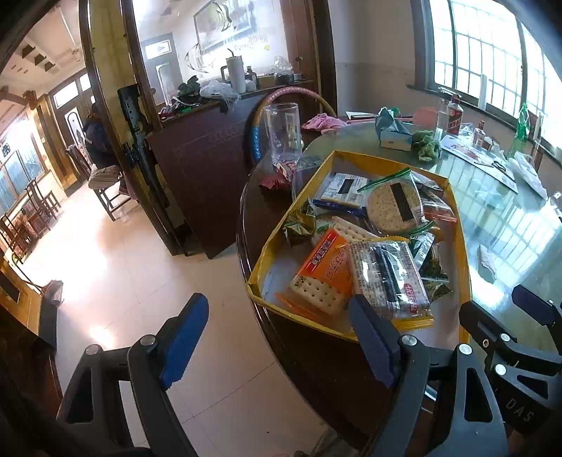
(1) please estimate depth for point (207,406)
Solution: 723 millimeters
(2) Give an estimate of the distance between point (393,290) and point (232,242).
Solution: 1329 millimeters
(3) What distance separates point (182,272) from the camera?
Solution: 1292 millimeters
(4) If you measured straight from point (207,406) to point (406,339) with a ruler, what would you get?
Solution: 1048 millimeters
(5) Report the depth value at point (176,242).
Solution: 1306 millimeters
